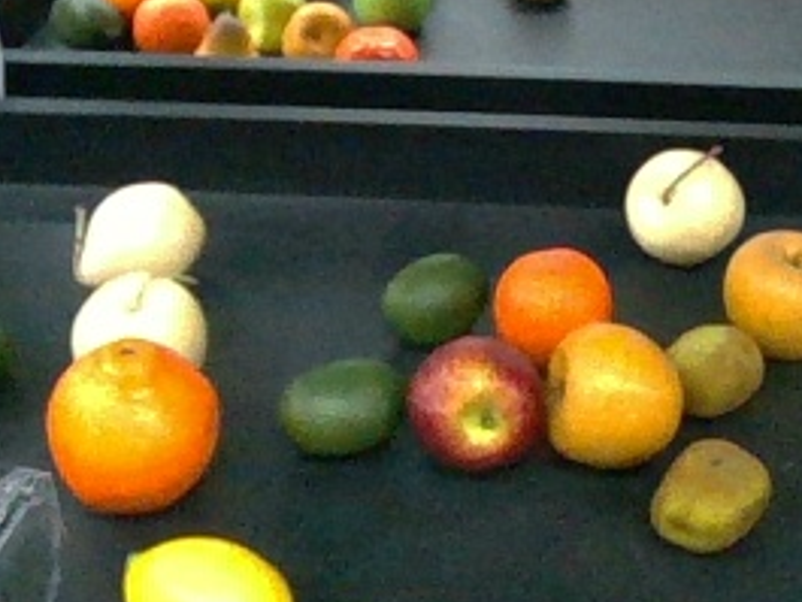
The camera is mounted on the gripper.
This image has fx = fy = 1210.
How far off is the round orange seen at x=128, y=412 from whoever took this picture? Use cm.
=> The depth of the round orange seen at x=128, y=412 is 66.1 cm.
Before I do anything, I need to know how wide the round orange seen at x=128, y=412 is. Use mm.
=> The real-world width of the round orange seen at x=128, y=412 is close to 95 mm.
